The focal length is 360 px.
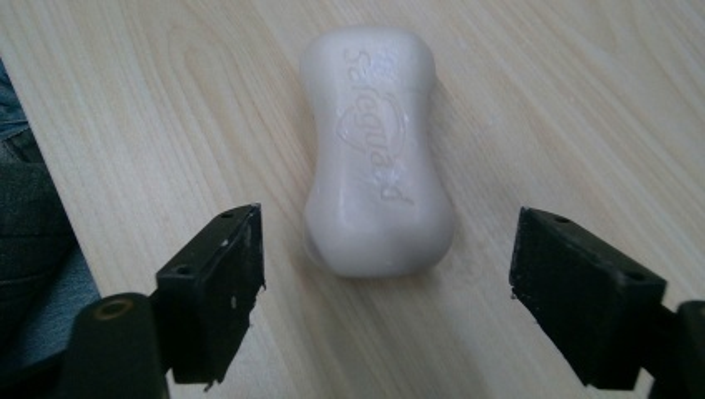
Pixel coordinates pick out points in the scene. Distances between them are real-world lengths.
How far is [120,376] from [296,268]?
0.094 m

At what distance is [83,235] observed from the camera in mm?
141

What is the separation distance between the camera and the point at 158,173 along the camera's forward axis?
0.147 m

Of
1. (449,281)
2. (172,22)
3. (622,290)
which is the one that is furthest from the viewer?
(172,22)

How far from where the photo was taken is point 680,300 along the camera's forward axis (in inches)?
5.66

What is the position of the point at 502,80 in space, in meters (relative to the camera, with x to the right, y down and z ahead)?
(0.067, -0.053, 0.160)

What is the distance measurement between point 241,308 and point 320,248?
4.3 cm

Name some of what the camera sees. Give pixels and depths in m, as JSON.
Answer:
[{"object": "white soap bar", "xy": [378, 153], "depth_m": 0.118}]

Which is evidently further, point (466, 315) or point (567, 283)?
point (466, 315)

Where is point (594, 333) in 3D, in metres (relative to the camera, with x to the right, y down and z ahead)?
(0.046, 0.026, 0.068)

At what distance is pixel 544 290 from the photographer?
0.272 feet

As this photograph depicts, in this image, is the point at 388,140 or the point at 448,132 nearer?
the point at 388,140

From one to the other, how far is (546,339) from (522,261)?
68 millimetres

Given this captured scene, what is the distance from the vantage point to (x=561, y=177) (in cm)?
15.2

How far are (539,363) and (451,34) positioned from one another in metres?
0.143

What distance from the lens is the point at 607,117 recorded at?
0.158 metres

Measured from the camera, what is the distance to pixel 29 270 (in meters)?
0.199

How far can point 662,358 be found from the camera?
0.201 ft
